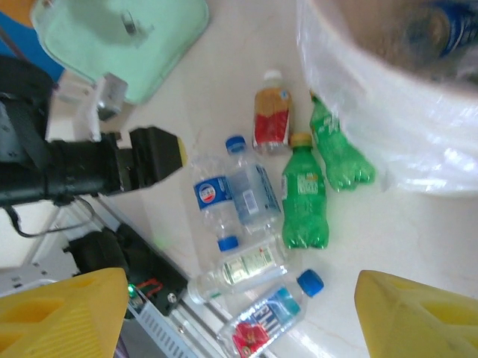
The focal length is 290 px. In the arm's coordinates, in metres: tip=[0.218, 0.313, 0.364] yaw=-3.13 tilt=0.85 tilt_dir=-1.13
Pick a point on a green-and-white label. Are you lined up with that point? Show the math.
Green-and-white label: at (239, 268)
Where the gripper would land if lowered straight down: (349, 269)
Offset right in the picture ≈ -0.135 m
Offset up in the picture ≈ 0.000 m
Picture right, in the arm's axes = (cos(yaw), sin(yaw)) = (cos(-3.13), sin(-3.13)) = (-1.000, -0.012)
Picture up, in the arm's axes = (-sin(yaw), cos(yaw)) = (0.012, -1.000)
Move = offset right × picture right + offset up × picture up = -0.135 × (-1.000, -0.012) + 0.000 × (0.012, -1.000) = (0.135, 0.002) m
New position = tip + move = (0.218, 0.313) + (0.135, 0.002) = (0.353, 0.315) m
Distance to move = √(0.135² + 0.002²) = 0.135 m
Lined up (within 0.02 m)? 0.135 ≥ 0.02, so no
